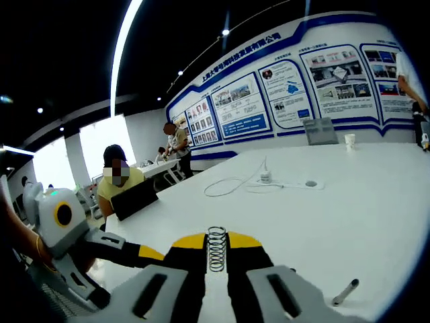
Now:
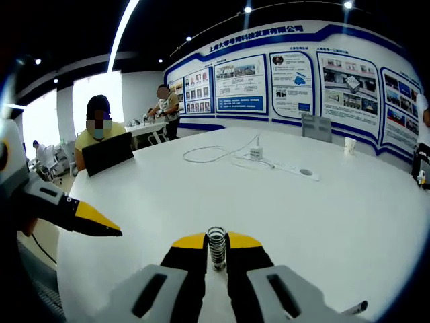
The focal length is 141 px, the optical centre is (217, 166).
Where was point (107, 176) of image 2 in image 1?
[139, 220]
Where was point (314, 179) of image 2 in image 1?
[319, 188]
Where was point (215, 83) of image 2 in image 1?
[216, 111]
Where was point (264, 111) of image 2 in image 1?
[268, 128]
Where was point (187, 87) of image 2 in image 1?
[191, 120]
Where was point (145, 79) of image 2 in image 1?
[149, 119]
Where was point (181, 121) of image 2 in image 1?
[192, 154]
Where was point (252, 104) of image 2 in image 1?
[255, 124]
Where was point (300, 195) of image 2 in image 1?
[307, 206]
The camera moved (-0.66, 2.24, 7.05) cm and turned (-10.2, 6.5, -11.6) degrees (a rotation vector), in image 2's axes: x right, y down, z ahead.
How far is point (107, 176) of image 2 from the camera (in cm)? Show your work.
Same point in image 1: (139, 220)
Lens distortion: too large to triangulate
Depth by eye ≈ 37.3 cm
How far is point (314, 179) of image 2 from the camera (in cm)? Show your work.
Same point in image 1: (319, 188)
Lens distortion: too large to triangulate
Depth by eye ≈ 30.9 cm
